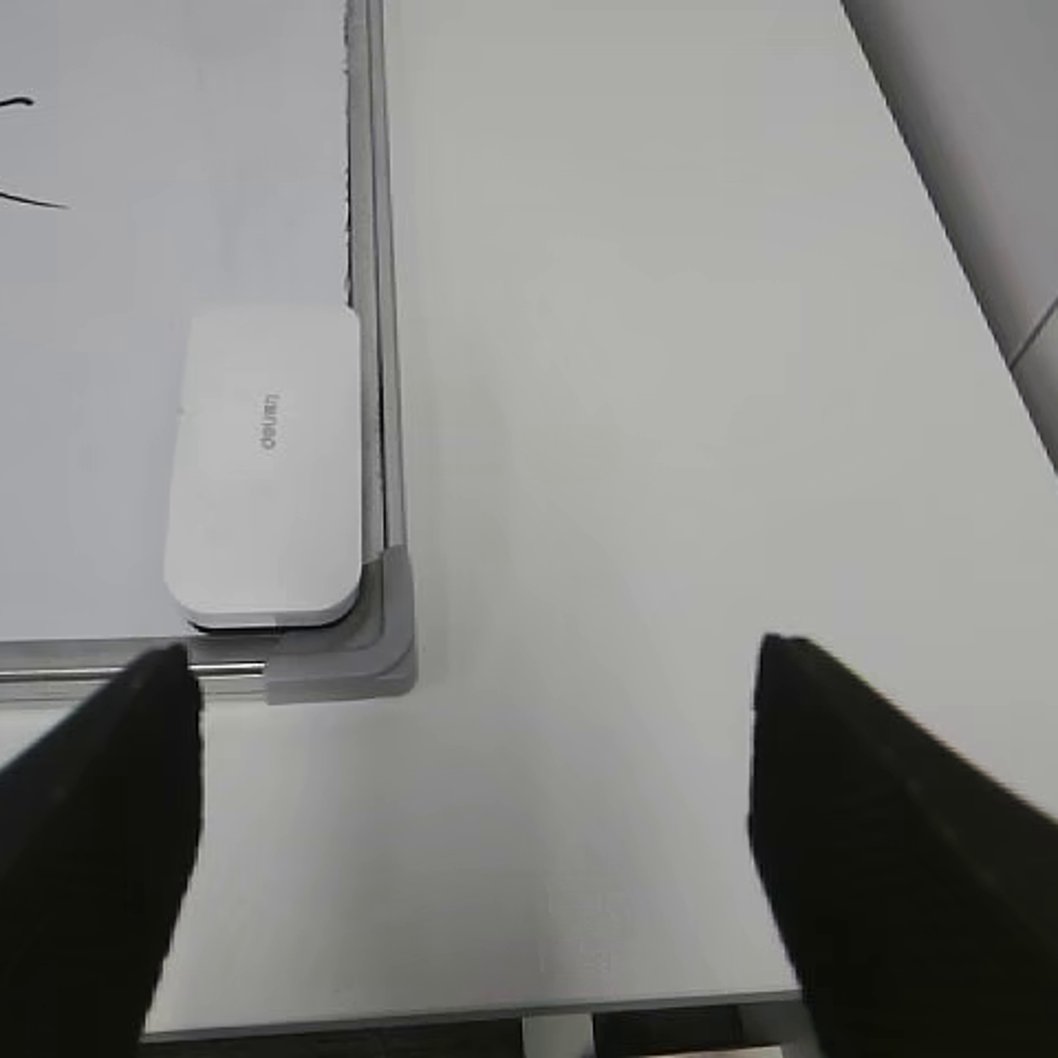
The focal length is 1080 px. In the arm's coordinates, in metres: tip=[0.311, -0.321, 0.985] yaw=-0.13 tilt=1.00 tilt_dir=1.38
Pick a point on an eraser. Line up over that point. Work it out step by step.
Eraser: pixel (263, 468)
Going straight down, the gripper lands at: (393, 990)
Gap right in the picture ≈ -0.047 m
Gap up in the picture ≈ 0.149 m
Picture right, in the arm's axes = (cos(yaw), sin(yaw)) = (cos(-0.13), sin(-0.13)) = (0.992, -0.130)
Picture up, in the arm's axes = (-sin(yaw), cos(yaw)) = (0.130, 0.992)
Move = gap right × picture right + gap up × picture up = -0.047 × (0.992, -0.130) + 0.149 × (0.130, 0.992) = (-0.027, 0.154) m
Goal = tip + move = (0.311, -0.321) + (-0.027, 0.154) = (0.284, -0.167) m
Distance to move = √((-0.027)² + 0.154²) = 0.156 m
Lined up already (within 0.02 m)? 0.156 ≥ 0.02, so no
